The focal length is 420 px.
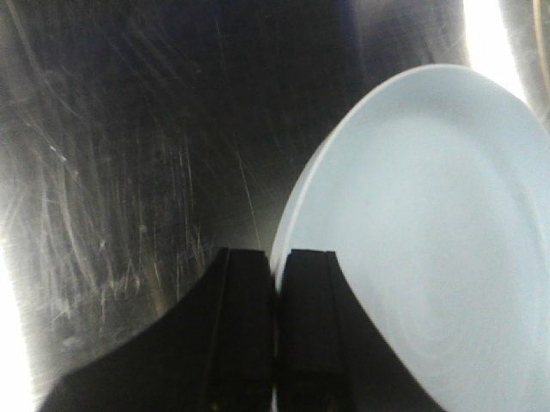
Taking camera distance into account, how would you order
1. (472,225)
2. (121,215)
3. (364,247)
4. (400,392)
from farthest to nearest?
(121,215) → (472,225) → (364,247) → (400,392)

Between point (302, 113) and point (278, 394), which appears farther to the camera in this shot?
point (302, 113)

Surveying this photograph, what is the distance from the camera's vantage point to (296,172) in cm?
26.2

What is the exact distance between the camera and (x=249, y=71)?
0.911 feet

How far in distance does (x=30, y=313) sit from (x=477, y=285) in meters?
0.213

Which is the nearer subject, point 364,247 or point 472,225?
point 364,247

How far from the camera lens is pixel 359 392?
63mm

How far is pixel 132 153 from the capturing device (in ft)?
0.832

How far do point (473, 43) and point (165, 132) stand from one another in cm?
22.1

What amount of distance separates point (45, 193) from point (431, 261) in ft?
0.665

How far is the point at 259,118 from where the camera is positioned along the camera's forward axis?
0.271 meters

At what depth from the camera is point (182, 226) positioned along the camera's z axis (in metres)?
0.246

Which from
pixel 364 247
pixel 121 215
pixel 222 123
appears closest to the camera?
pixel 364 247

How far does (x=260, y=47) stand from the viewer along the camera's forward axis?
0.928 ft

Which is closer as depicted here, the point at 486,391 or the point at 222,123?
the point at 486,391

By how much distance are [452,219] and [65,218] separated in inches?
7.76

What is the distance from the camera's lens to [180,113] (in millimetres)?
265

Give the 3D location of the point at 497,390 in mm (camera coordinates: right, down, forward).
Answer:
(94, 83, 175)

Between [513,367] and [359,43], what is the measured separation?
20.8 cm

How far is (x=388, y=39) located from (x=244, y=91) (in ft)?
0.348

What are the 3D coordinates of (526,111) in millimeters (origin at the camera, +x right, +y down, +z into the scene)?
(110, -32, 181)

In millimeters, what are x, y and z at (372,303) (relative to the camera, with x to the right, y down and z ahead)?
(38, 42, 153)

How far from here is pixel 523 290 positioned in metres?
0.193
